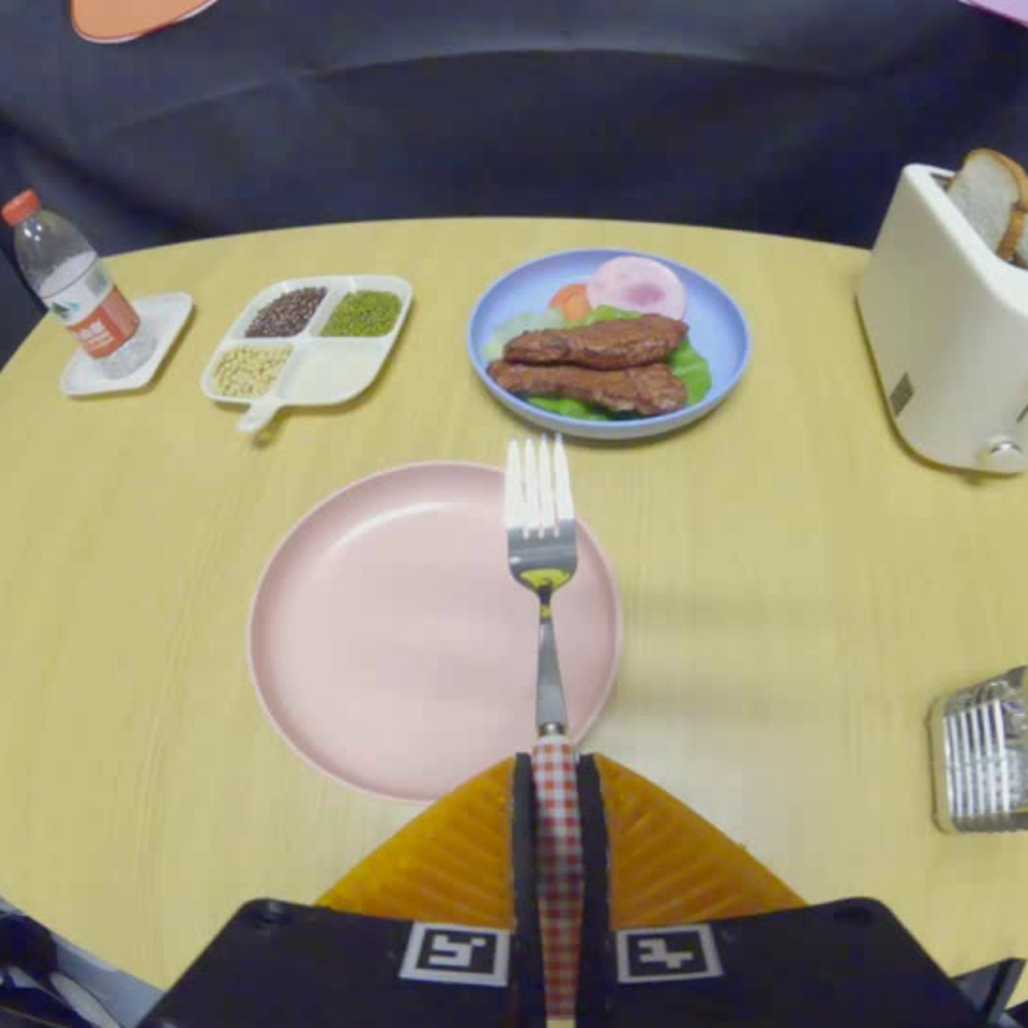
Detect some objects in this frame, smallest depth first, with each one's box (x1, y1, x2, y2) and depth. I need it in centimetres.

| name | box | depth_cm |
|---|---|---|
| pink plate | [249, 463, 623, 800] | 31.9 |
| grilled meat | [487, 360, 687, 415] | 38.8 |
| grilled meat | [504, 314, 687, 369] | 41.0 |
| white divided dish | [202, 274, 413, 434] | 42.4 |
| blue plate | [466, 247, 750, 440] | 45.7 |
| white divided dish | [61, 291, 194, 398] | 46.7 |

